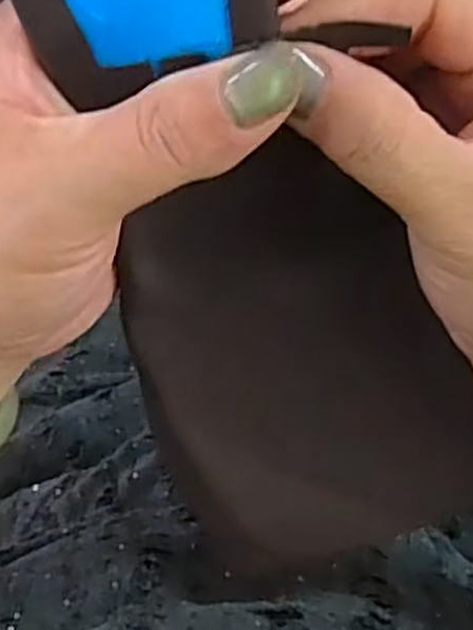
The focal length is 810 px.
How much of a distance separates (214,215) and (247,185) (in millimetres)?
13

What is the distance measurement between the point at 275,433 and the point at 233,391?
21 millimetres

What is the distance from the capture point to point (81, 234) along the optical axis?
180 mm

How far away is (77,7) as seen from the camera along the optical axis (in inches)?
6.85

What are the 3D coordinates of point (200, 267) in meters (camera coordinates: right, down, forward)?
(-0.011, -0.014, 0.239)

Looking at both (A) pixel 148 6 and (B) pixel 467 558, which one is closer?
(A) pixel 148 6

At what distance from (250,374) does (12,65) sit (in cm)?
12.1

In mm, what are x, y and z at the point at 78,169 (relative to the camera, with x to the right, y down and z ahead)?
(-33, -30, 169)

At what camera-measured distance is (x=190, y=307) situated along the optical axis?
0.798 feet

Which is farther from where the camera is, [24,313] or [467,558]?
[467,558]

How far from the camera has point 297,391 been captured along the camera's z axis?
263 mm

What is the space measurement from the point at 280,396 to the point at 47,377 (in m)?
0.207

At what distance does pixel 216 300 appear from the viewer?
0.245 meters

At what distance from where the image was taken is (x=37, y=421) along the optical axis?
0.432 meters

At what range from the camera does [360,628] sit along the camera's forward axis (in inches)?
11.63

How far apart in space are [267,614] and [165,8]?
0.676 ft

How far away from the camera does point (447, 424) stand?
26.4 cm

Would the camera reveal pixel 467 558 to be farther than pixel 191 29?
Yes

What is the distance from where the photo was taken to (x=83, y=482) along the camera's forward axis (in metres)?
0.400

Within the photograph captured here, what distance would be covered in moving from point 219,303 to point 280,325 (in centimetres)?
2.2

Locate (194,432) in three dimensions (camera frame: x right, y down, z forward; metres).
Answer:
(-0.013, 0.037, 0.259)
